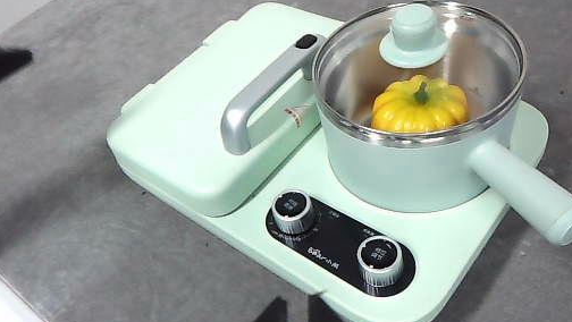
Operator: The lid at x=390, y=44 — real length (inches)?
Robot: 6.1 in
Operator: How far away does the lid at x=390, y=44 sit from the point where this was shot (inches)?
Robot: 15.1 in
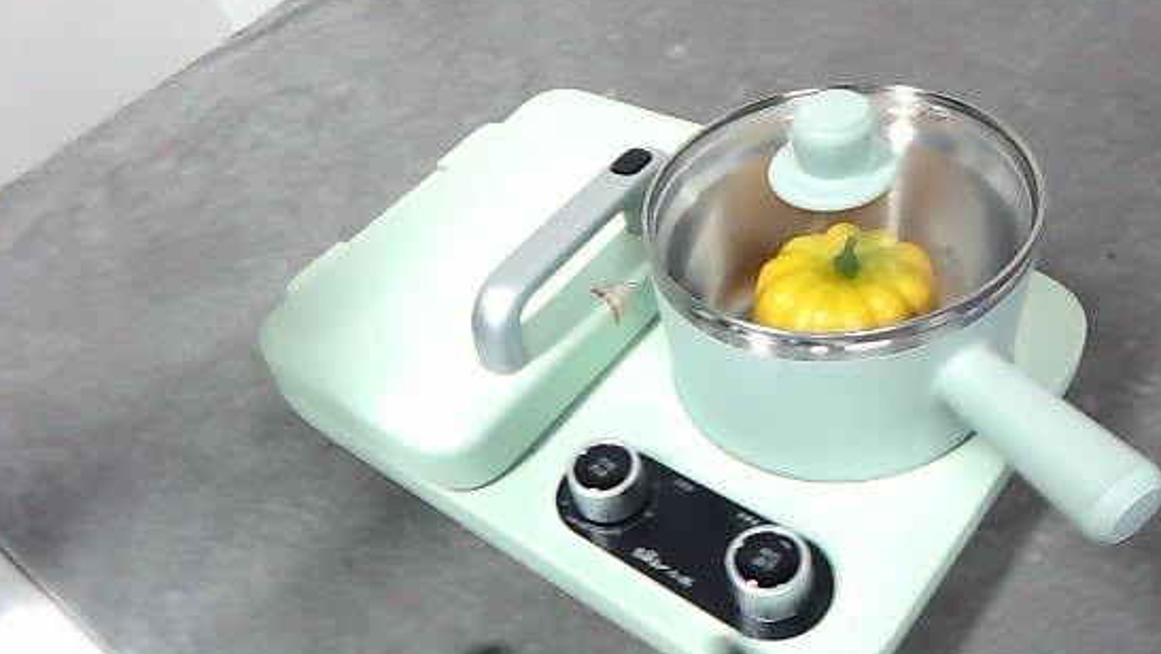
Operator: How far away does the mint-green steamer pot sit from the point where this was shot (inches)?
Robot: 14.6 in
